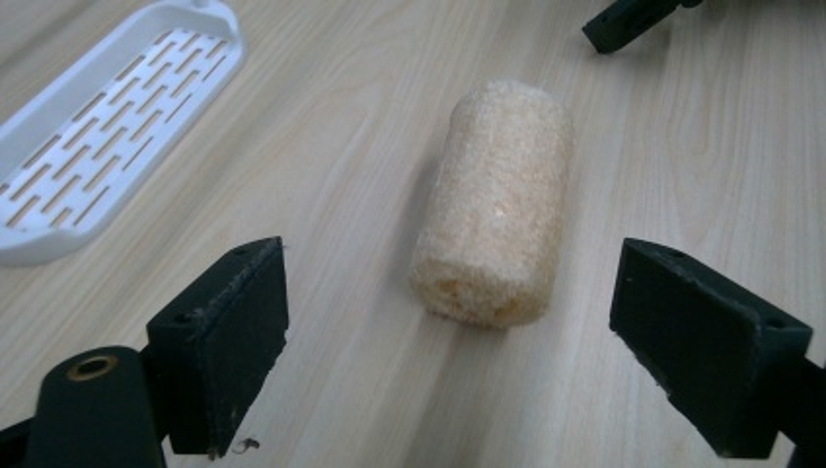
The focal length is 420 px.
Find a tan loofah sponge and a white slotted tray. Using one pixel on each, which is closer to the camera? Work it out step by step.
Tan loofah sponge: pixel (486, 254), depth: about 12.4 cm
White slotted tray: pixel (96, 131), depth: about 20.8 cm
Compare the depths: 12.4 < 20.8
Closer: tan loofah sponge
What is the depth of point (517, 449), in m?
0.14
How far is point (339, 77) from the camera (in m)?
0.23
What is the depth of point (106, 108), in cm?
21.6
